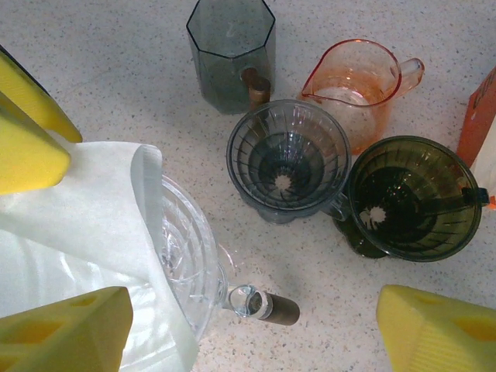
Q1. With pixel rows counted downward from the top edge, which has the larger row number, the orange pitcher or the green dripper at (411, 194)?
A1. the green dripper

Q2. Suppose the green dripper at (411, 194) is to be moved into the coffee filter's column of the photo. Is the needed shift toward the right?
A2. no

Q3. To centre the green dripper at (411, 194), which direction would be counterproductive to pan, right or left?
A3. left

Q4. Were the wrist camera rolled upside down about its lens axis, would the grey dripper at (287, 159) show up to the right or left of the coffee filter?
A4. left

Q5. If the robot must leave behind whichever item appears nearer the bottom of the photo, which of the coffee filter or the grey dripper at (287, 159) does it take?
A5. the grey dripper

Q6. Which half of the photo should I crop off to keep the orange pitcher, left or right?
A6. left

